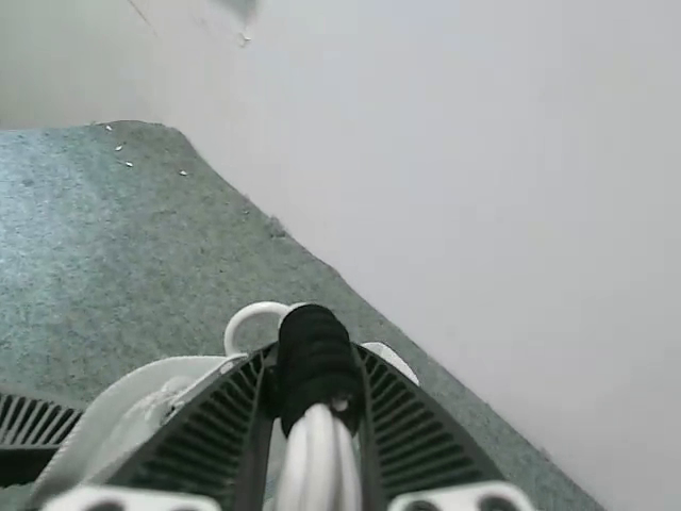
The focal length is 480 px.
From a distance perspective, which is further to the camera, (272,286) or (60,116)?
(60,116)

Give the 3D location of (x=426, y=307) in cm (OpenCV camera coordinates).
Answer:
(8.3, 5.7, 53.2)

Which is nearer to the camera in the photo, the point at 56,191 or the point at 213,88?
the point at 56,191

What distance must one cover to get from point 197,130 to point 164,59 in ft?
0.377

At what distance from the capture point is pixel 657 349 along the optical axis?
406 mm

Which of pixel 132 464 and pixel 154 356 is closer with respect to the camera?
pixel 132 464

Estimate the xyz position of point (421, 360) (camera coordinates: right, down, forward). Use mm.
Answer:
(78, 114, 525)

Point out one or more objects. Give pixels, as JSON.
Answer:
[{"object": "white ring", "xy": [246, 314]}]

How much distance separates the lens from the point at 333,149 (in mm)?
557

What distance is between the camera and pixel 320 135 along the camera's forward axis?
1.849 feet

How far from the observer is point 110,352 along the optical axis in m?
0.392

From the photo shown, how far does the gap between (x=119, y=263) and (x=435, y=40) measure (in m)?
0.376

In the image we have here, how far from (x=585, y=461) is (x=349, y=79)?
1.500 feet

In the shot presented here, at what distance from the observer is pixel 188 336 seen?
435mm

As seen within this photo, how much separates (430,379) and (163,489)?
1.484 feet

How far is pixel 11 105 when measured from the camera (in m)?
1.015

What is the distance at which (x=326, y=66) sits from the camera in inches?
21.12

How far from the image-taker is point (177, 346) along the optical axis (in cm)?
42.1
